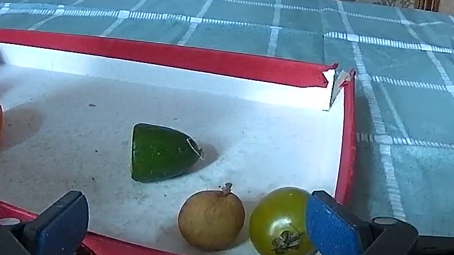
Tell me the width of the green chunk at (161, 152) in the real world. Answer in m. Digits only. 0.039
Depth of the green chunk at (161, 152) from the viewer? Answer in m. Digits only. 0.227
Depth reading at the green tomato at (280, 238)? Answer in m. Digits only. 0.169
